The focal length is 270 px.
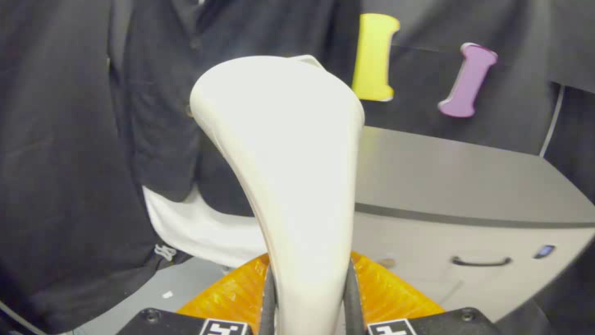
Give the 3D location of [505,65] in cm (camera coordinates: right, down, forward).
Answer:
(68.2, -38.1, 63.0)

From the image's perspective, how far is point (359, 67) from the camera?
71.3 centimetres

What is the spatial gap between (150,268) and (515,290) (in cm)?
173.0

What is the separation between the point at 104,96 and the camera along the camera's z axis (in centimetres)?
90.7

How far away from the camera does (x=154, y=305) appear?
1153 mm

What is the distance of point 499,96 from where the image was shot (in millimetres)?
680

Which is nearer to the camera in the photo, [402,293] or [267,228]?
[402,293]

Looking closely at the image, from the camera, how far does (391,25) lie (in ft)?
2.077

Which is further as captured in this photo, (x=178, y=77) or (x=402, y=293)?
(x=178, y=77)

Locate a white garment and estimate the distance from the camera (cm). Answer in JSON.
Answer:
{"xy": [209, 230], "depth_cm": 49.2}

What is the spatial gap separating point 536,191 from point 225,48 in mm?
583

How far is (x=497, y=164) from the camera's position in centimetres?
43.8

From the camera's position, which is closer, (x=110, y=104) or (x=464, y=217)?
(x=464, y=217)

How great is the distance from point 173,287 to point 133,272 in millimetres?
286

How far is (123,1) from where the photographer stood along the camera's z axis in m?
0.744

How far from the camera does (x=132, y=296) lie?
3.820 ft

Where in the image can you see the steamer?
[288, 176]

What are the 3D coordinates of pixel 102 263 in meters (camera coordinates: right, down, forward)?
(-1.102, 0.625, 1.119)

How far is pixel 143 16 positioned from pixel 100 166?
968 millimetres
